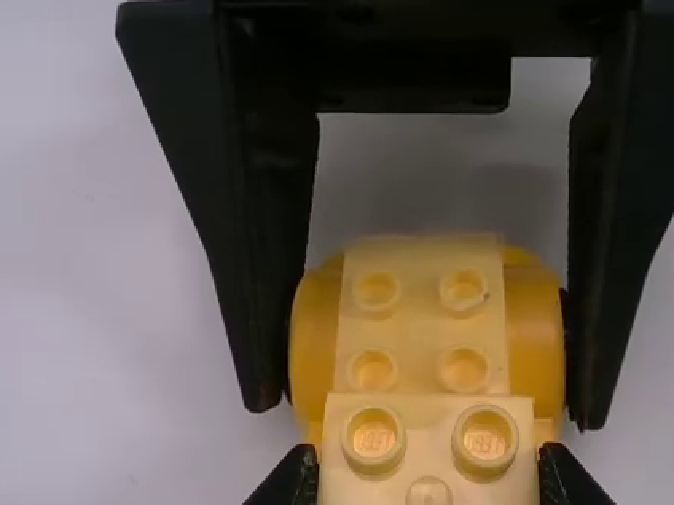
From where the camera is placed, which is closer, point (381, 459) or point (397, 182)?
point (381, 459)

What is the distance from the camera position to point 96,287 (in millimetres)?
183

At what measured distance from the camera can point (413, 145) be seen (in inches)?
7.53

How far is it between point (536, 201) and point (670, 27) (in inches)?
3.43

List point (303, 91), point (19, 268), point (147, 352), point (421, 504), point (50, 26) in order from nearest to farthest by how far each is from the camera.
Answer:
1. point (421, 504)
2. point (303, 91)
3. point (147, 352)
4. point (19, 268)
5. point (50, 26)

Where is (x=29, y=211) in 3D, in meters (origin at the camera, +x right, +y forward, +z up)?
(-0.093, 0.202, 0.013)

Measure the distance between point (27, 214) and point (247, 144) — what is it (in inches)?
4.68

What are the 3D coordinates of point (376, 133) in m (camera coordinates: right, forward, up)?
(0.013, 0.196, 0.038)

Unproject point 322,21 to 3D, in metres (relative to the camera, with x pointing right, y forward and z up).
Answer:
(-0.002, 0.116, 0.043)

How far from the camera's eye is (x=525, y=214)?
171mm

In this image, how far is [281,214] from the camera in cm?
13.0

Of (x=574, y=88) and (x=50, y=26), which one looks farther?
(x=50, y=26)

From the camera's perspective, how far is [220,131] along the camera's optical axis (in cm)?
11.0

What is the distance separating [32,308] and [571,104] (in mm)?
169

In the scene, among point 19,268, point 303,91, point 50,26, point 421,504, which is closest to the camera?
point 421,504

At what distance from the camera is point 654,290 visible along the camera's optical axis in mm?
152

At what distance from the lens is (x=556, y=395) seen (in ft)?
0.373

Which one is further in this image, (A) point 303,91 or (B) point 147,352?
(B) point 147,352

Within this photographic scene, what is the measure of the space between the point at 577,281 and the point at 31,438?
0.135m

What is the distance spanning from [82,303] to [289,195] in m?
0.080

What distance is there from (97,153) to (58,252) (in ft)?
0.124

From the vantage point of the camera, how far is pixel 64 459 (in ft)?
0.514

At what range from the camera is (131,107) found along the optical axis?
8.71 inches
